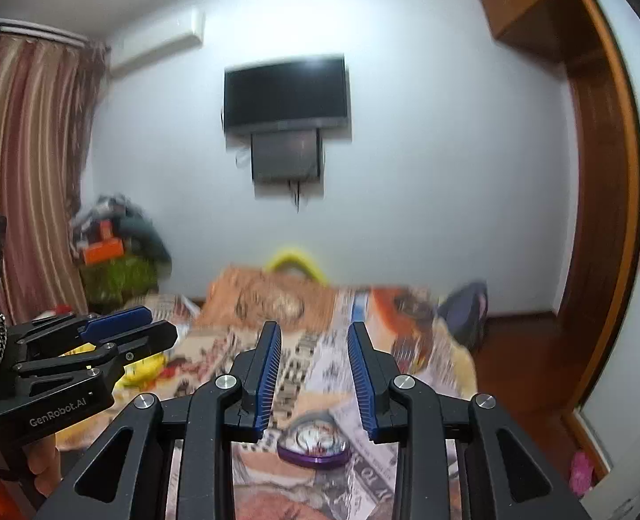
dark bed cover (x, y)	Dark bed cover not found.
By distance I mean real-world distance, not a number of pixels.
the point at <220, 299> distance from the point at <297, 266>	3 ft.
